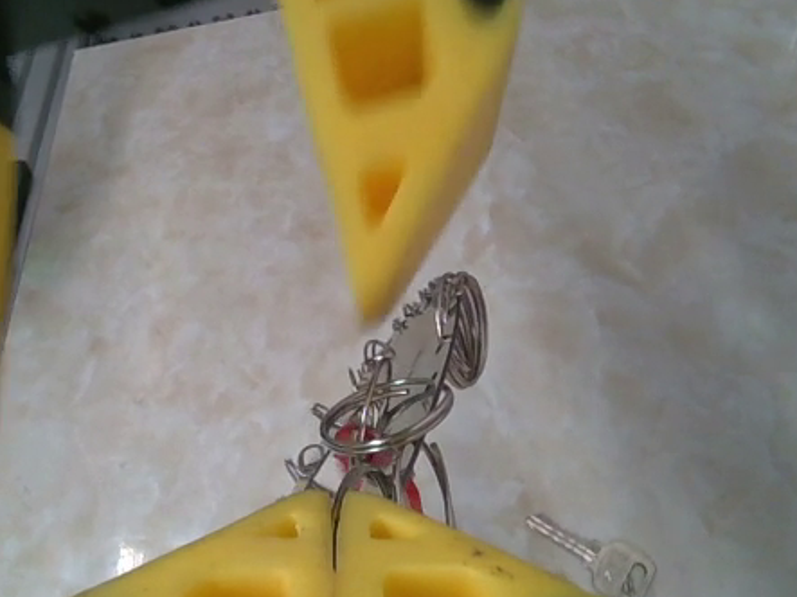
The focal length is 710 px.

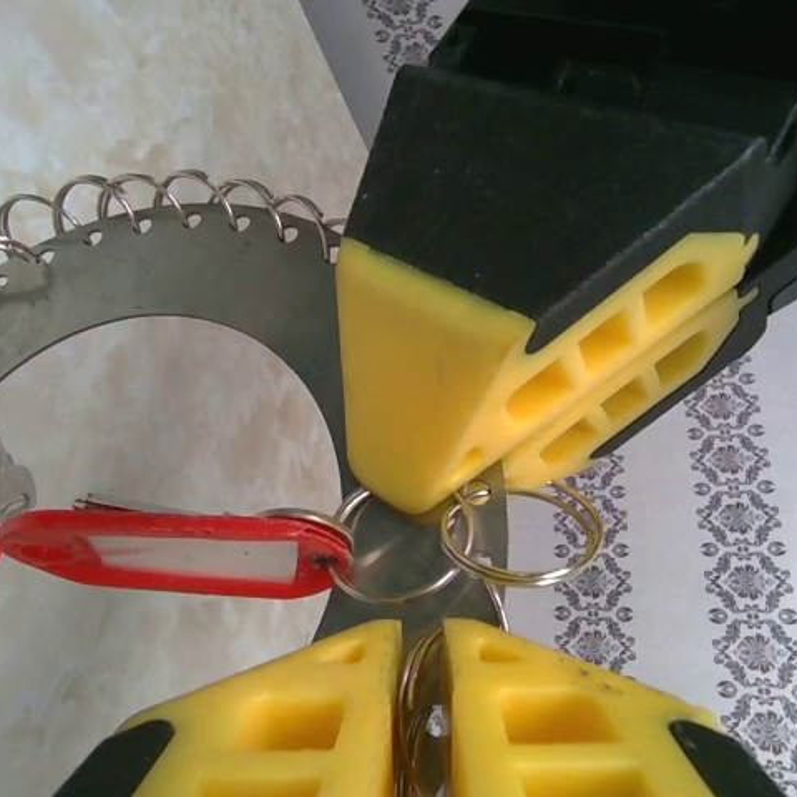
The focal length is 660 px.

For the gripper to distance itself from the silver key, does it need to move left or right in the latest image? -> right
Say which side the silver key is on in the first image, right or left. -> right
